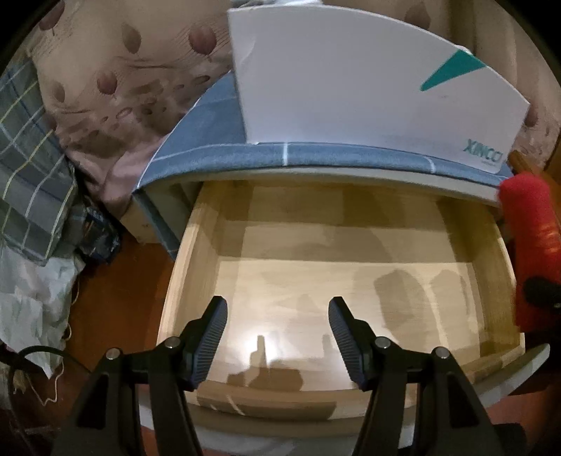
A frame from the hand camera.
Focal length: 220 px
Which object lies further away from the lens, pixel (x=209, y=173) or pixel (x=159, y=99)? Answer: Pixel (x=159, y=99).
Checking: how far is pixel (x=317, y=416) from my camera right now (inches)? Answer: Roughly 5.1 inches.
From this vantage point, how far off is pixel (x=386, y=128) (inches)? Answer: Roughly 5.6 inches.
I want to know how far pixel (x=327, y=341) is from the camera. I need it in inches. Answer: Roughly 8.7 inches.
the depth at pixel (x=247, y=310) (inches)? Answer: Roughly 9.6 inches.
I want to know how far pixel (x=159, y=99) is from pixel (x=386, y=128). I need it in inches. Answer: Roughly 21.1 inches.
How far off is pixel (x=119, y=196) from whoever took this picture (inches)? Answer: Roughly 19.1 inches.
